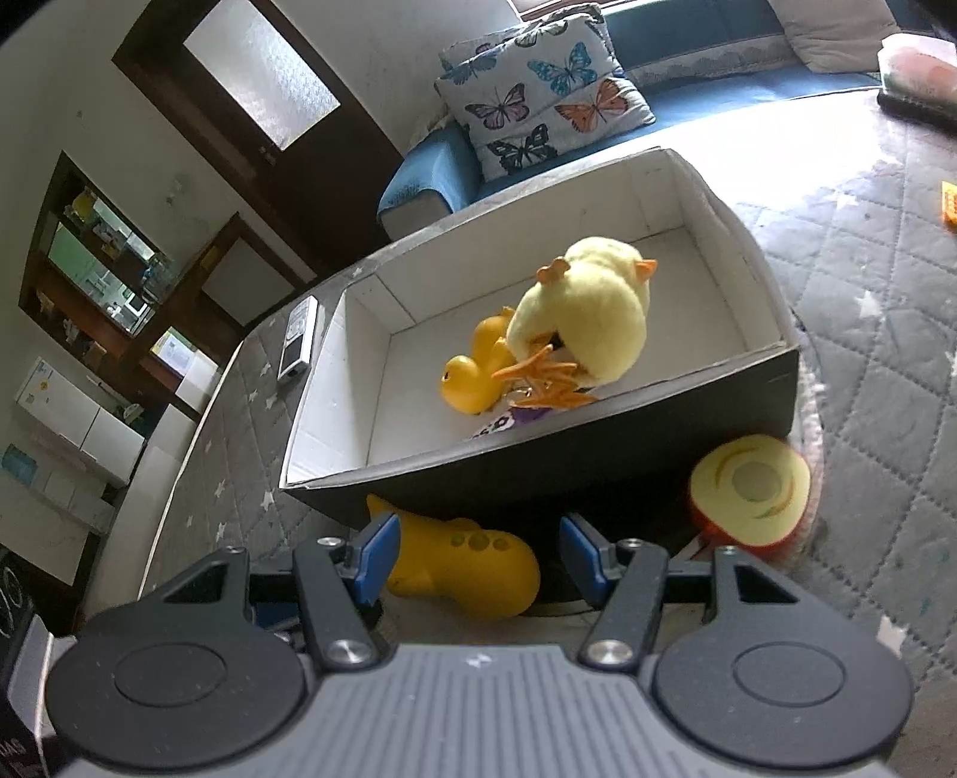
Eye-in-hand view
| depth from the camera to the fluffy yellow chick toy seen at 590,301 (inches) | 7 |
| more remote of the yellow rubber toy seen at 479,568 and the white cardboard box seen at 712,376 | yellow rubber toy |
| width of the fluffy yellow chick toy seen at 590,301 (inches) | 2 |
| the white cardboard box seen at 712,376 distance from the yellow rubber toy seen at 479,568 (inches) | 5 |
